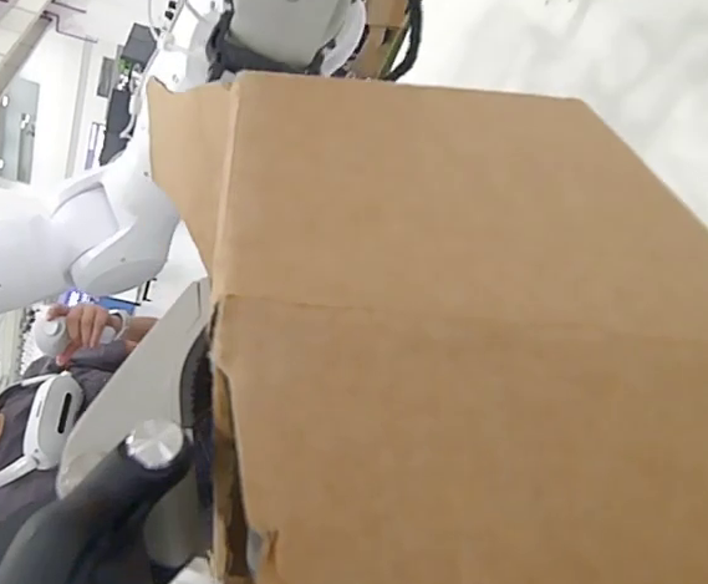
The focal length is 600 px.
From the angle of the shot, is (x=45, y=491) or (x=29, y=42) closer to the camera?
(x=45, y=491)

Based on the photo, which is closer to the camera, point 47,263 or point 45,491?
point 47,263

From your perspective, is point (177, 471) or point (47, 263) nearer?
point (177, 471)

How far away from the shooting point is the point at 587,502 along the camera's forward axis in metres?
0.070

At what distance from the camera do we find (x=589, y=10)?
0.348 m

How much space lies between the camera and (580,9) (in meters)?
0.355

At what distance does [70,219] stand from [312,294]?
49.2 centimetres

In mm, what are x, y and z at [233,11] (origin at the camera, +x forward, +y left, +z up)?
(237, 51, 117)

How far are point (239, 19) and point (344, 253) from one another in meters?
0.193

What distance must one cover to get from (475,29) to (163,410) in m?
0.453

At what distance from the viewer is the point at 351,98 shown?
121 mm

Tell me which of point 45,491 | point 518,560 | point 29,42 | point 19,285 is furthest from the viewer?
point 29,42

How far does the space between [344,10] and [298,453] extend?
22.6 centimetres

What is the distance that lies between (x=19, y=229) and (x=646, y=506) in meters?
0.532

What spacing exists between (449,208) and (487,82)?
377 millimetres

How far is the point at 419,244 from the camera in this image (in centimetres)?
8.8

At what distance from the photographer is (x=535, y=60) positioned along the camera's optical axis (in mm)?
389

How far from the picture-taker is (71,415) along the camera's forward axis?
93.4cm

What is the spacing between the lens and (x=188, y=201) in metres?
0.140

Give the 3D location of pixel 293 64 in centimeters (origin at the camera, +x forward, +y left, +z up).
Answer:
(24.7, 2.7, 9.7)

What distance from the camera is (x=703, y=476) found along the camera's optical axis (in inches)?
2.93

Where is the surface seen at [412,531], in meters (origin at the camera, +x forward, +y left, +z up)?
(0.064, -0.006, -0.025)

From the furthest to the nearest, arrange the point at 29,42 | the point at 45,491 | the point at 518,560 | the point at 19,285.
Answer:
1. the point at 29,42
2. the point at 45,491
3. the point at 19,285
4. the point at 518,560
